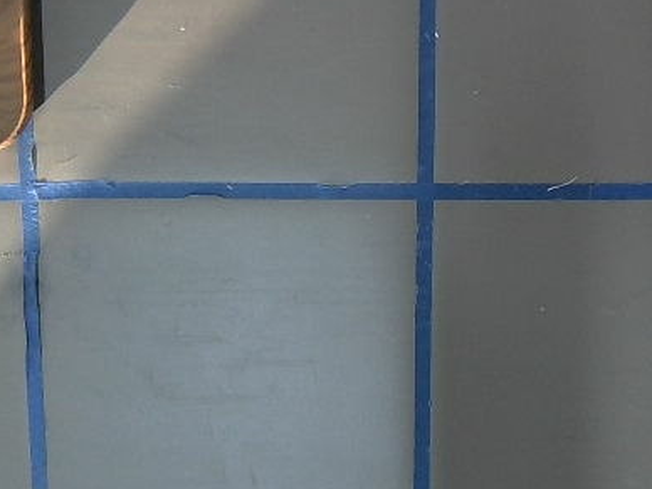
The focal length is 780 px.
Give the depth of pixel (214, 79) relative to the camera. Give it in cm.
Answer:
46.8 cm
Straight-line distance, pixel (116, 204) to pixel (5, 483)? Give it in cm.
Answer:
19.3 cm
So how far away from us is pixel (163, 162) in this picture? Give it in cm.
Answer:
47.6 cm
From where this photo was taken, how far away is pixel (513, 340)? Give it in cm.
Answer:
46.9 cm
